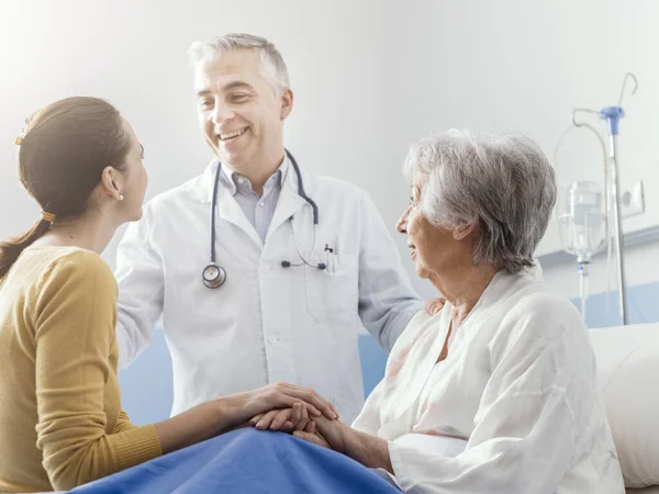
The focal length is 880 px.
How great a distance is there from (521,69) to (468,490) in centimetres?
203

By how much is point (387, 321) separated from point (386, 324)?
0.4 inches

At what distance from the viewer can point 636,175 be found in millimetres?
2533

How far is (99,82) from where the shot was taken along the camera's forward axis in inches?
128

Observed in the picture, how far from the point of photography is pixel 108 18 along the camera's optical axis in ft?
10.7

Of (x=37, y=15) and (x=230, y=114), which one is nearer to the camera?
(x=230, y=114)

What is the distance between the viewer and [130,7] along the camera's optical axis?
328cm

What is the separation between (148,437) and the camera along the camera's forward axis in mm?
1345

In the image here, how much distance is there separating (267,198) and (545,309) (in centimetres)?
134

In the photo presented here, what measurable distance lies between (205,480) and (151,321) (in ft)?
4.28

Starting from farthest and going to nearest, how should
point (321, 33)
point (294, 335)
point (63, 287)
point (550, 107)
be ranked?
1. point (321, 33)
2. point (550, 107)
3. point (294, 335)
4. point (63, 287)

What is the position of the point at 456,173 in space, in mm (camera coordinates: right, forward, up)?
(224, 1550, 129)

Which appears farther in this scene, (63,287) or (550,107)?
(550,107)

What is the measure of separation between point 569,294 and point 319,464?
170cm

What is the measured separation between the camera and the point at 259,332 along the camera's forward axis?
2.38m

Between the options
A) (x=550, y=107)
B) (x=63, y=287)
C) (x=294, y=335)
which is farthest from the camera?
(x=550, y=107)

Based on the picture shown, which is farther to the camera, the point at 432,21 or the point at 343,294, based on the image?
the point at 432,21

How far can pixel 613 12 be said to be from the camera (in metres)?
2.68

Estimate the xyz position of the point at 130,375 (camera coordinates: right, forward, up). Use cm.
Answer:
(-70, 309, -45)

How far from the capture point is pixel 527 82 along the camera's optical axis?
2977mm

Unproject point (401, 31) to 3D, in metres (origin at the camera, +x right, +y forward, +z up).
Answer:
(0.28, 3.42, 0.84)

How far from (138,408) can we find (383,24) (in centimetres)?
172

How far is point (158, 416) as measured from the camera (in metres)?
3.05
